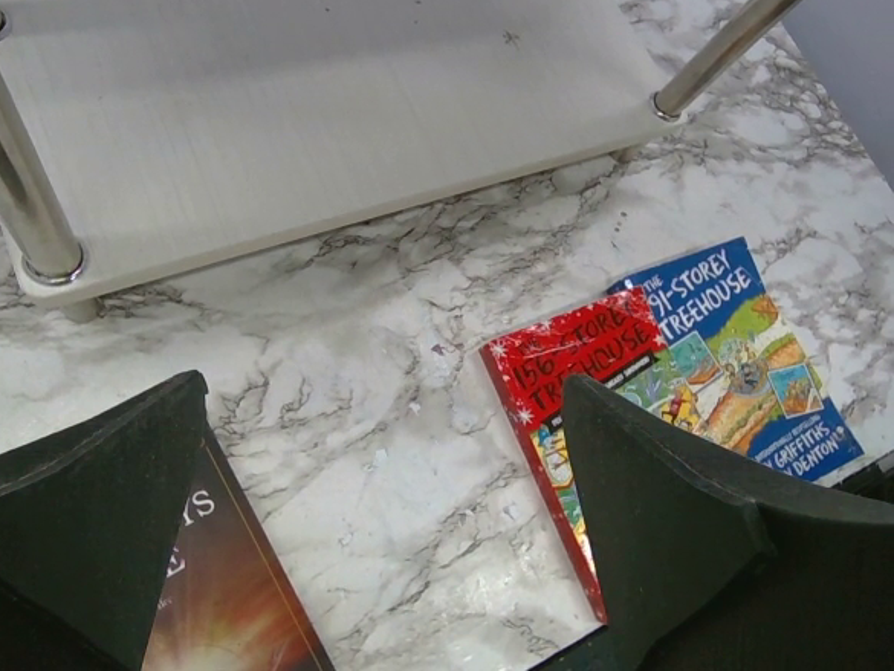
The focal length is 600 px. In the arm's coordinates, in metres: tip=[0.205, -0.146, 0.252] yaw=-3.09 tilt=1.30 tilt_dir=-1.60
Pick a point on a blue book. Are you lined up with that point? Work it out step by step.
Blue book: pixel (763, 404)
Where the gripper would land if lowered straight down: (286, 496)
Error right in the image ≈ 0.358 m
Error up in the image ≈ 0.077 m
Image right, in the arm's axes = (cos(yaw), sin(yaw)) = (cos(-3.09), sin(-3.09)) = (-0.999, -0.052)
Image up, in the arm's axes = (-sin(yaw), cos(yaw)) = (0.052, -0.999)
Move = error right × image right + error up × image up = 0.358 × (-0.999, -0.052) + 0.077 × (0.052, -0.999) = (-0.354, -0.096) m
Goal = tip + move = (0.205, -0.146) + (-0.354, -0.096) = (-0.149, -0.242) m
Length of the move = √((-0.354)² + (-0.096)²) = 0.367 m
Lined up (within 0.02 m)? 0.367 ≥ 0.02, so no
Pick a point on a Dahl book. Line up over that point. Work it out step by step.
Dahl book: pixel (229, 610)
Where the gripper would land if lowered straight down: (286, 496)
Error right in the image ≈ -0.026 m
Error up in the image ≈ -0.063 m
Image right, in the arm's axes = (cos(yaw), sin(yaw)) = (cos(-3.09), sin(-3.09)) = (-0.999, -0.052)
Image up, in the arm's axes = (-sin(yaw), cos(yaw)) = (0.052, -0.999)
Move = error right × image right + error up × image up = -0.026 × (-0.999, -0.052) + (-0.063) × (0.052, -0.999) = (0.023, 0.064) m
Goal = tip + move = (0.205, -0.146) + (0.023, 0.064) = (0.228, -0.082) m
Length of the move = √(0.023² + 0.064²) = 0.068 m
Lined up already (within 0.02 m)? 0.068 ≥ 0.02, so no
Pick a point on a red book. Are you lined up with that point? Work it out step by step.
Red book: pixel (610, 341)
Where the gripper would land if lowered straight down: (286, 496)
Error right in the image ≈ 0.223 m
Error up in the image ≈ 0.113 m
Image right, in the arm's axes = (cos(yaw), sin(yaw)) = (cos(-3.09), sin(-3.09)) = (-0.999, -0.052)
Image up, in the arm's axes = (-sin(yaw), cos(yaw)) = (0.052, -0.999)
Move = error right × image right + error up × image up = 0.223 × (-0.999, -0.052) + 0.113 × (0.052, -0.999) = (-0.217, -0.124) m
Goal = tip + move = (0.205, -0.146) + (-0.217, -0.124) = (-0.012, -0.270) m
Length of the move = √((-0.217)² + (-0.124)²) = 0.250 m
Lined up (within 0.02 m)? 0.250 ≥ 0.02, so no
